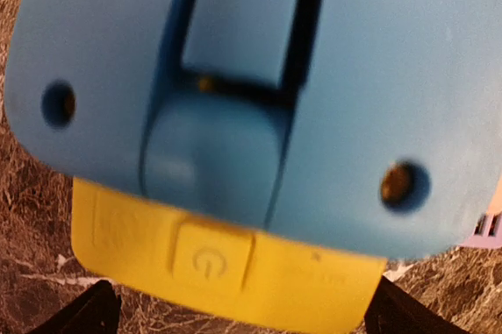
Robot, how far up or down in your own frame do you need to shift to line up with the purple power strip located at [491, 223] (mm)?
14 millimeters up

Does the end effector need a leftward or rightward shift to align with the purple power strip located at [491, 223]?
right

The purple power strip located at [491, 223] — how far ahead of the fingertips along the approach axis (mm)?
10 millimeters

